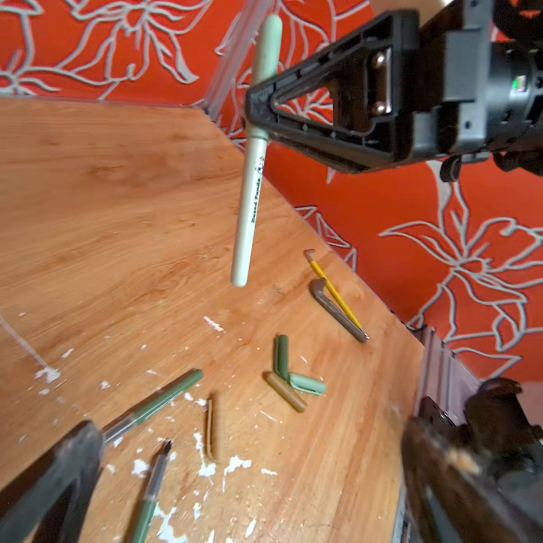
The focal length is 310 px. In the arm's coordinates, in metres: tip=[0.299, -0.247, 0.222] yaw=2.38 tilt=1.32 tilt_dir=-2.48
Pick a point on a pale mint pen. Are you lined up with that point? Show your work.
Pale mint pen: at (267, 53)
Where the gripper would land, going straight down: (103, 536)
Error right in the image ≈ -0.018 m (measured parallel to the ground, though from here the point appears right of the landing spot)
Error up in the image ≈ 0.158 m
Image right, in the arm's axes = (cos(yaw), sin(yaw)) = (cos(2.38), sin(2.38)) = (-0.724, 0.690)
Image up, in the arm's axes = (-sin(yaw), cos(yaw)) = (-0.690, -0.724)
Move = error right × image right + error up × image up = -0.018 × (-0.724, 0.690) + 0.158 × (-0.690, -0.724) = (-0.096, -0.127) m
New position = tip + move = (0.299, -0.247) + (-0.096, -0.127) = (0.203, -0.374) m
Distance to move = √((-0.096)² + (-0.127)²) = 0.159 m
Lined up (within 0.02 m)? 0.159 ≥ 0.02, so no
